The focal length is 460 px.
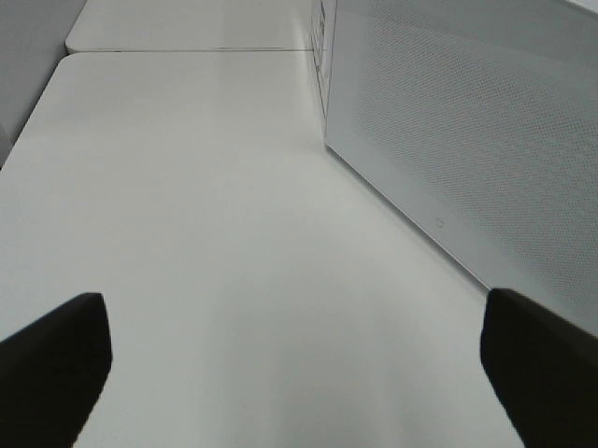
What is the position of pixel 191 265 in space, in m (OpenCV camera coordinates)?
(-0.095, 0.055, 0.413)

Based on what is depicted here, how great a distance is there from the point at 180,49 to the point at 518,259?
21.49 inches

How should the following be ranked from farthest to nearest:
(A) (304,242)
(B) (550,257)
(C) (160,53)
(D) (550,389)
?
(C) (160,53)
(A) (304,242)
(B) (550,257)
(D) (550,389)

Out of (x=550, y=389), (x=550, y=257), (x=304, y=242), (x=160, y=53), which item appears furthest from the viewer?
(x=160, y=53)

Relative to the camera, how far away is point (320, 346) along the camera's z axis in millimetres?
356

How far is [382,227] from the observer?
17.05 inches

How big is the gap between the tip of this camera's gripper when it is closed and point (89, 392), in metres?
0.051

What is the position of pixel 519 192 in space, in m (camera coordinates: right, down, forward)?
(0.149, -0.007, 0.312)

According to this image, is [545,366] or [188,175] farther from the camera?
[188,175]

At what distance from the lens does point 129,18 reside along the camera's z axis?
29.72 inches

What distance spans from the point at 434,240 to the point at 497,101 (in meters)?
0.152

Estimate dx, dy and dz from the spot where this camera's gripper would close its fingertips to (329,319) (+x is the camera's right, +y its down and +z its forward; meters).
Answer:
(0.026, 0.062, 0.251)

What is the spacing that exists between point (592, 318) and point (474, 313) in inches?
3.35

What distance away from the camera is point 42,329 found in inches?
3.75

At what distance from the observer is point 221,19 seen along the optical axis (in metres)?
0.732

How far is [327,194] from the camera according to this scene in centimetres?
46.5

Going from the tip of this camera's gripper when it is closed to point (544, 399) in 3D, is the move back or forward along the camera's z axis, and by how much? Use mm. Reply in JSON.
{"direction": "back", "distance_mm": 24}

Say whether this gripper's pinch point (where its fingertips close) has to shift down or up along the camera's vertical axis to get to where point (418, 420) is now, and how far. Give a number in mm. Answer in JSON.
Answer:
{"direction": "down", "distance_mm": 117}

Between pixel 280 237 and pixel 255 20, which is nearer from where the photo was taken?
pixel 280 237

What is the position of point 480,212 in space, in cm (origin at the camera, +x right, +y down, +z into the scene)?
(13.9, 0.7, 35.1)

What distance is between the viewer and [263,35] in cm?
69.0

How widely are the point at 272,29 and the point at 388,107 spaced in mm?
375

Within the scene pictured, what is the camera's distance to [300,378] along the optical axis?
340 mm

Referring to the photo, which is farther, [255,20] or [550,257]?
[255,20]

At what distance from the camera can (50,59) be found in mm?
661

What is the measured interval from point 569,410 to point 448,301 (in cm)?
30.1

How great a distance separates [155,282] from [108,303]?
0.131 feet
